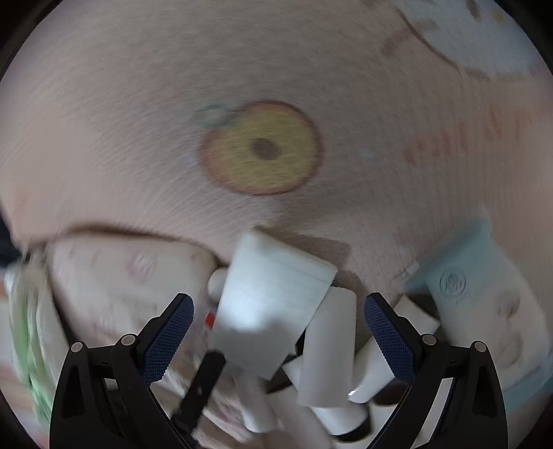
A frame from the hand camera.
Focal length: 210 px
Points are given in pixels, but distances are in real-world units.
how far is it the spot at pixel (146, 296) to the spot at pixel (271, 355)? About 14.6 cm.
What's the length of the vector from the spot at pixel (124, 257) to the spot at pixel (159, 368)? About 17.9 cm.
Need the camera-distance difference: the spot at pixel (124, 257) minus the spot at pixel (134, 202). About 5.2 cm.
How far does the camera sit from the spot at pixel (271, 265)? About 15.1 cm.
